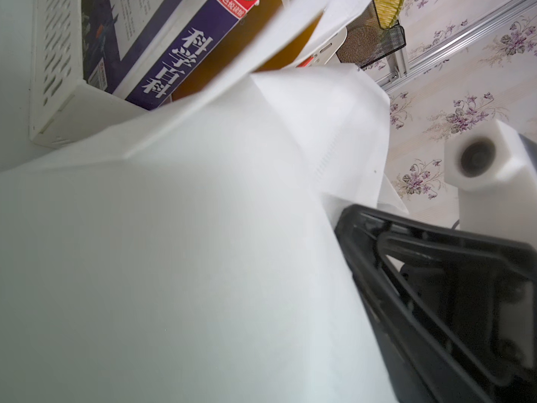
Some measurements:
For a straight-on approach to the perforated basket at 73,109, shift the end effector 18.6 centimetres left and 5.3 centimetres up.
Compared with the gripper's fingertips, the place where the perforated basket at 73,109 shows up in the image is higher.
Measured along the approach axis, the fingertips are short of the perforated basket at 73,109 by 15.5 centimetres.
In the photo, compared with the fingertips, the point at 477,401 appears lower.
